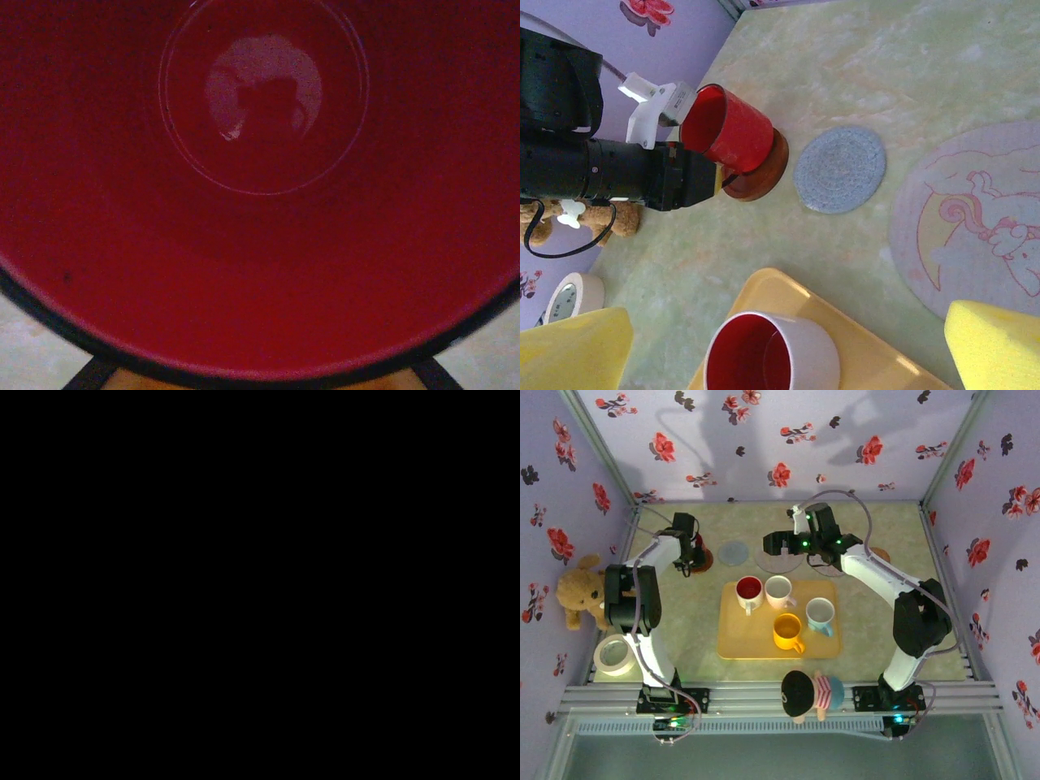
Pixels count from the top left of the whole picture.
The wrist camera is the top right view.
> Tell me how far the end effector's fingertips are from the red cup near (734, 134).
A: 0.627 m
B: 0.188 m
C: 0.281 m
D: 0.420 m
C
> Relative to my gripper, is the brown coaster near (764, 170) on the left or the right?
A: right
B: left
B
> Forward gap along the approach axis between gripper tips and the brown coaster near (764, 170)?
A: 1.849 m
B: 1.016 m
C: 0.307 m
D: 0.558 m
C
